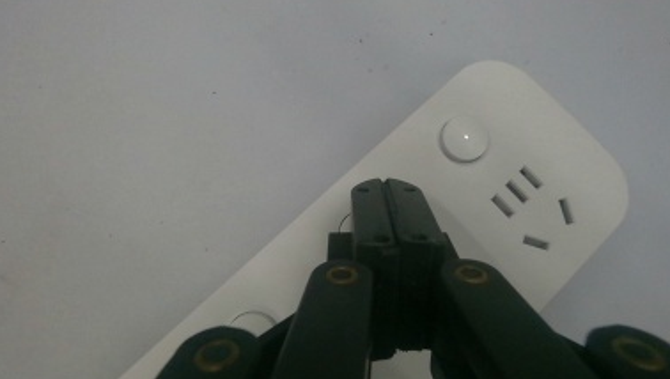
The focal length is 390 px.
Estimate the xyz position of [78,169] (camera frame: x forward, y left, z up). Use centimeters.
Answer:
(14.4, 9.5, 0.8)

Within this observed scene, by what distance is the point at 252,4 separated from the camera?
0.517ft

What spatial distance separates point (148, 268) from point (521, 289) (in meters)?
0.125

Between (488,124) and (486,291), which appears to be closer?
(486,291)

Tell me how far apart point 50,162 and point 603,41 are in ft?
0.748

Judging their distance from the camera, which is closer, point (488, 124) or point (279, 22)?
point (488, 124)

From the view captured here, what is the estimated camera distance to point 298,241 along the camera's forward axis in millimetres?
112

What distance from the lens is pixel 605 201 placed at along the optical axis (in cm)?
11.8

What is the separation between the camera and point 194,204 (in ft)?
0.469

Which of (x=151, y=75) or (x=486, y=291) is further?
(x=151, y=75)

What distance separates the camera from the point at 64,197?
14.2 cm

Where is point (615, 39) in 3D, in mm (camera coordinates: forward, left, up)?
(162, -121, 64)

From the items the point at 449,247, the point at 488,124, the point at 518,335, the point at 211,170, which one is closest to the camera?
the point at 518,335

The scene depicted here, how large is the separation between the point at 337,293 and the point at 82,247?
11.7cm

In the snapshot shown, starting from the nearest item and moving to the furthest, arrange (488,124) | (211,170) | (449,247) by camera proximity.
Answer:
(449,247) → (488,124) → (211,170)

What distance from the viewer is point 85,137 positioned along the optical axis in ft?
0.478

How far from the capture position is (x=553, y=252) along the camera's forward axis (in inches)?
4.52

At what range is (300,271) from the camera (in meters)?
0.111

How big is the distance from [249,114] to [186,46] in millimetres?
38

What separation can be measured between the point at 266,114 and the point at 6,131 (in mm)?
98

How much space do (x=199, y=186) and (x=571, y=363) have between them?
0.127 metres

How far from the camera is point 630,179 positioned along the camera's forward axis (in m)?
0.152

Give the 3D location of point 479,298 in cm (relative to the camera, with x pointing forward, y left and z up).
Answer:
(6.4, -2.4, -1.8)
